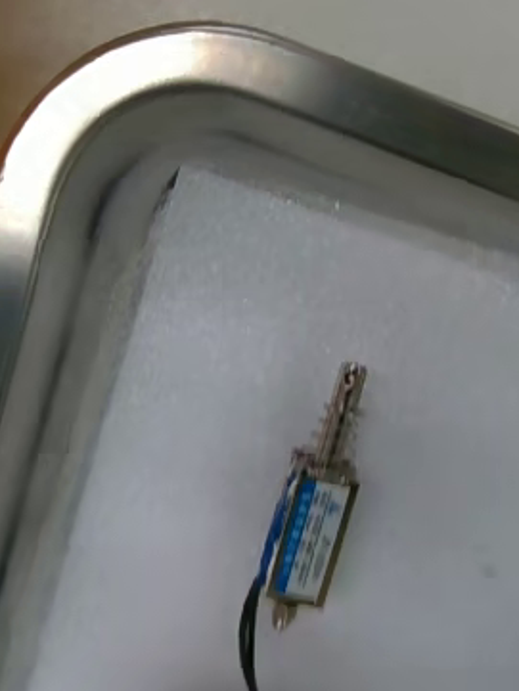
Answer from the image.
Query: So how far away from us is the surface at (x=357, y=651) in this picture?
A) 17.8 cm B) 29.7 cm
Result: A)
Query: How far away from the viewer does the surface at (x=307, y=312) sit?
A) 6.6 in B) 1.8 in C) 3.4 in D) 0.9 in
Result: A)
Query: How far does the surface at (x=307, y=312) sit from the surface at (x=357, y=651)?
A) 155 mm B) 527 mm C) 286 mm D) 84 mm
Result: D)
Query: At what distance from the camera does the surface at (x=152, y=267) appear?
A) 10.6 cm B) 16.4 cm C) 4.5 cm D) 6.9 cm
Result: B)
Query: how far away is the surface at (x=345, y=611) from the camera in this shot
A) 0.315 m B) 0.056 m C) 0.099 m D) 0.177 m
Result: D)
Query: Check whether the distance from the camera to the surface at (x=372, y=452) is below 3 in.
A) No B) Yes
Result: A)
